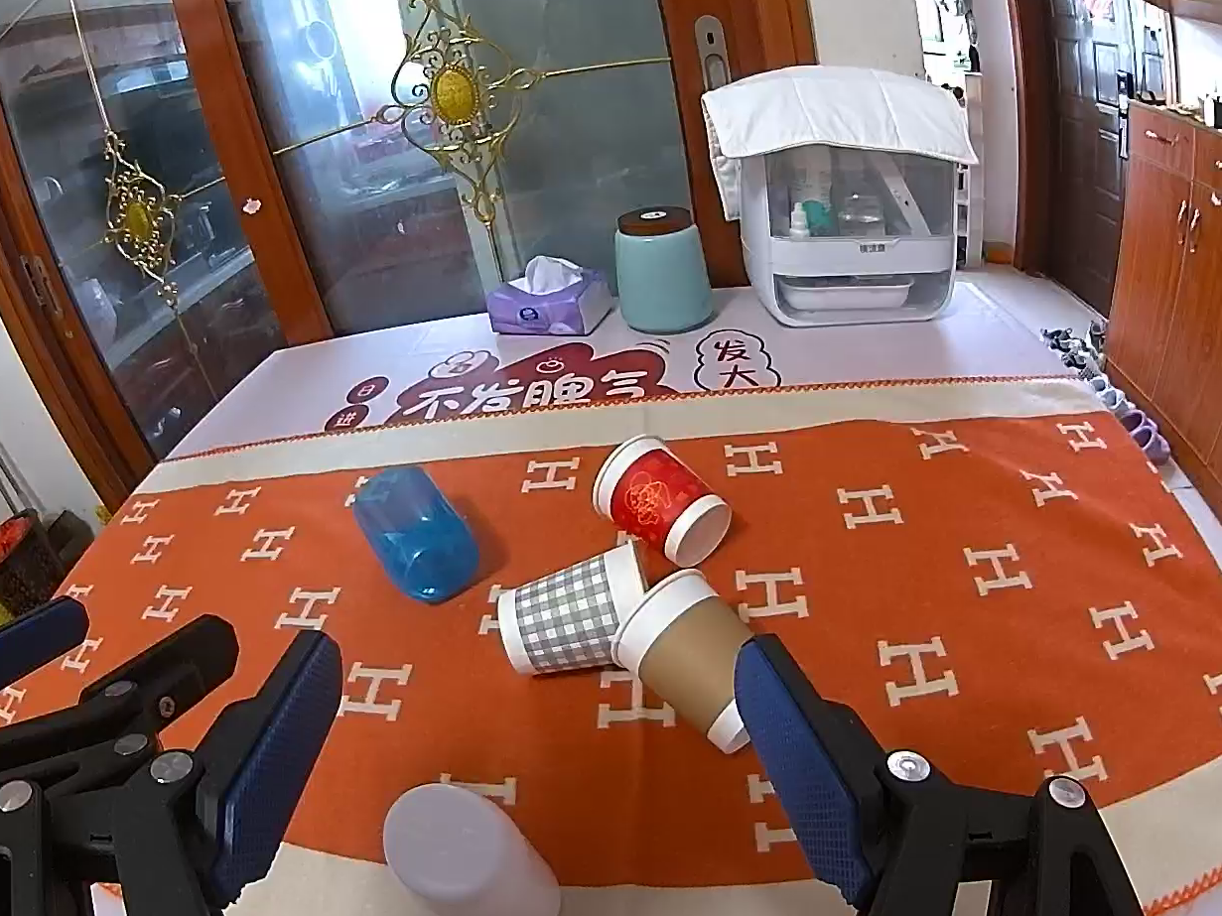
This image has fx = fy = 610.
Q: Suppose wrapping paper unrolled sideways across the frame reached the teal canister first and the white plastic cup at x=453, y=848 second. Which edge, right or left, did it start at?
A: Right
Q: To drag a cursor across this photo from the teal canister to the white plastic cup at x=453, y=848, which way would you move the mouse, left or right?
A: Left
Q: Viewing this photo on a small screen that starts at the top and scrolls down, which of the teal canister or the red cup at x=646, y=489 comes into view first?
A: The teal canister
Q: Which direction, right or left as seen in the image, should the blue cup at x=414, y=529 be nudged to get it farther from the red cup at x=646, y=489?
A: Left
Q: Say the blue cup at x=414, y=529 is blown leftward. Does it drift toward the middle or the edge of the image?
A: The edge
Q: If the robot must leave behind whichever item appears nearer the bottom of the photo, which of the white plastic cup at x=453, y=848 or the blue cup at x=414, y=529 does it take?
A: The blue cup
